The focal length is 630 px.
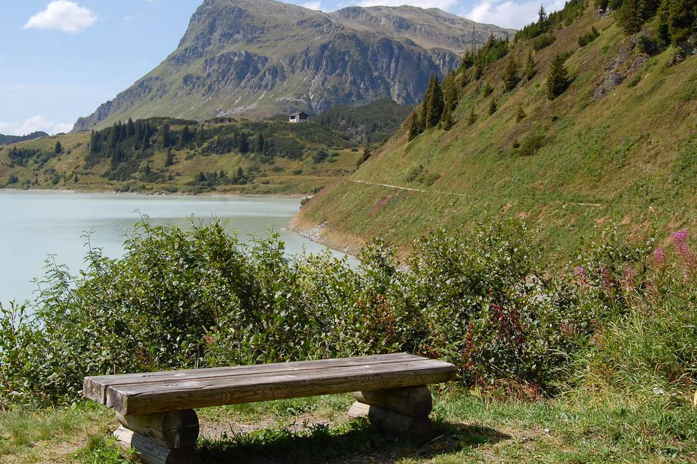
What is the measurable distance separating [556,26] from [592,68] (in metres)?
16.6

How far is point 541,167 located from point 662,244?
12389 mm

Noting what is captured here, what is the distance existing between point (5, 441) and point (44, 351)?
9.94 ft

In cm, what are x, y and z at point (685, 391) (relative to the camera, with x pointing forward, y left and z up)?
(612, -313, -148)

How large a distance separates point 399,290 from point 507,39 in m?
54.5

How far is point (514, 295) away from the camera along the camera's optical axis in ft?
29.3

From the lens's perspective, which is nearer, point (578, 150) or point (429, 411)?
point (429, 411)

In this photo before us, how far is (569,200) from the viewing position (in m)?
29.3

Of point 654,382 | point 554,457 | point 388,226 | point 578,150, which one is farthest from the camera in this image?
point 388,226

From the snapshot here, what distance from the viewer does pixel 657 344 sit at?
6404mm

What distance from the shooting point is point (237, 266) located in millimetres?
8868

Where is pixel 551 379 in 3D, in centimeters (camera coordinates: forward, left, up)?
(807, -251, -183)

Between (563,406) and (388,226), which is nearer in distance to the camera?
(563,406)

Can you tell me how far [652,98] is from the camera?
31568 millimetres

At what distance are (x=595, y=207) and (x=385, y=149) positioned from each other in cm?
3865

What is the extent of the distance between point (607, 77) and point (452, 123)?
1635cm

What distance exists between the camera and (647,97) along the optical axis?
32077mm

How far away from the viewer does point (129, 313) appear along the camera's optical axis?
835 cm

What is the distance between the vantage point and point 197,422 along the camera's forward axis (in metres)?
4.85

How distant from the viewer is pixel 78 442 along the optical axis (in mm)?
5449

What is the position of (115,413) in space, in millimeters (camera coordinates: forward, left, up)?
(5100, 1893, -1474)

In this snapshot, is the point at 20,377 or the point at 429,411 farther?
the point at 20,377

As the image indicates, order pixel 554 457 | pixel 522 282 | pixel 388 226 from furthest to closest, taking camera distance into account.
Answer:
1. pixel 388 226
2. pixel 522 282
3. pixel 554 457
